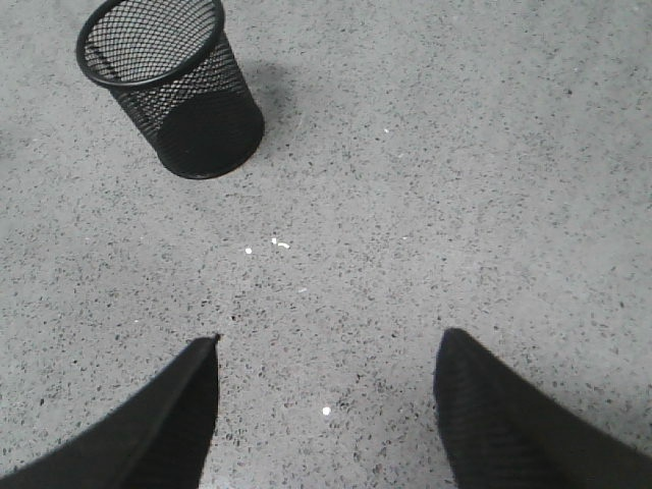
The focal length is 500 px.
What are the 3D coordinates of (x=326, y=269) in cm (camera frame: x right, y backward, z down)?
(-0.2, -30.6, 2.2)

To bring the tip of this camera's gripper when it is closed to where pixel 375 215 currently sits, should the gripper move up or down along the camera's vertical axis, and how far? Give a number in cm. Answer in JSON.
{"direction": "up", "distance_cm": 4.4}

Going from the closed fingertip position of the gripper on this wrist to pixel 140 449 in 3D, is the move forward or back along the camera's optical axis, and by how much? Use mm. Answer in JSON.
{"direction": "back", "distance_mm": 47}

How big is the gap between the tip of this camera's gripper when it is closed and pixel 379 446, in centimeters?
16.0

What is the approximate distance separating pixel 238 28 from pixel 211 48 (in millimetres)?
166

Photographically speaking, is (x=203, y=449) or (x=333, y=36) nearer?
(x=203, y=449)

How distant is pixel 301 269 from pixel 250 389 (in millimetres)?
76

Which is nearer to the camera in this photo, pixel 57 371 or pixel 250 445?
pixel 250 445

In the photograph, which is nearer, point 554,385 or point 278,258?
point 554,385

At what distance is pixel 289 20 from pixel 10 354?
31.9 centimetres

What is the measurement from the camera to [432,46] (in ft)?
1.247

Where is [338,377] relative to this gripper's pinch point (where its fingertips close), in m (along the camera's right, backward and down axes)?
(0.004, -0.157, 0.047)

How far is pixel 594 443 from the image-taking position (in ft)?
0.226

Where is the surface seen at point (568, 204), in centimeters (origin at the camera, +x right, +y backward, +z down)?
(14.3, -30.1, -1.8)

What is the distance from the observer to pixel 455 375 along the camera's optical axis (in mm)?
99

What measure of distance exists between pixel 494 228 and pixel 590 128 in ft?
0.316

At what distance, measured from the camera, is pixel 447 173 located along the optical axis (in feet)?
1.066

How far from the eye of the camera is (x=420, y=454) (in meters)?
0.251

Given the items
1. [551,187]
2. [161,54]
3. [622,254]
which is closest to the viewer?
[622,254]

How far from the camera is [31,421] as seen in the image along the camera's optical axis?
0.949 feet

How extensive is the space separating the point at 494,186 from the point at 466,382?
242 mm

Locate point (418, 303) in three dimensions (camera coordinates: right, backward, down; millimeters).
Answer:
(51, -287, 40)

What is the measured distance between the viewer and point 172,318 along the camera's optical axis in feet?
1.003

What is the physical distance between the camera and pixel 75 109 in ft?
1.331

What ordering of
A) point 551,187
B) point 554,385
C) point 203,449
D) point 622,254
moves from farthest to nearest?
point 551,187
point 622,254
point 554,385
point 203,449

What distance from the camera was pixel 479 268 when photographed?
0.955 feet

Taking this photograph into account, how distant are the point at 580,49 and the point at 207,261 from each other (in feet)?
0.976
